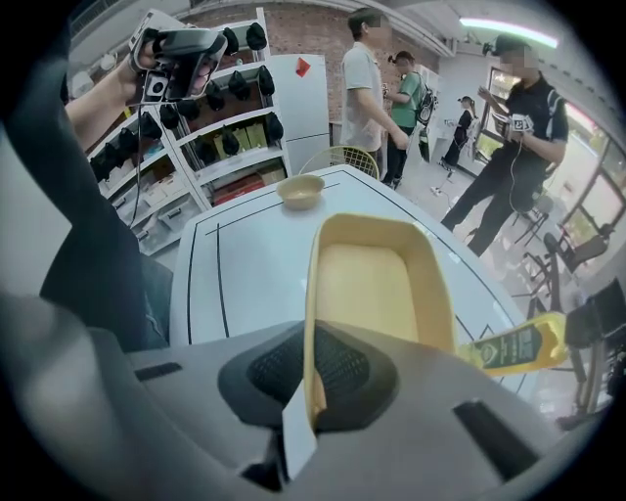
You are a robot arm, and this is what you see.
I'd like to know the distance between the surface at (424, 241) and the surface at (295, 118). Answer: 1.59 metres
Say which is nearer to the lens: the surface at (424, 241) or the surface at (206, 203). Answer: the surface at (424, 241)
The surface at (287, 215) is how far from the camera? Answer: 0.34 metres
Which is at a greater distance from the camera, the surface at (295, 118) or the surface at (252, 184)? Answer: the surface at (252, 184)
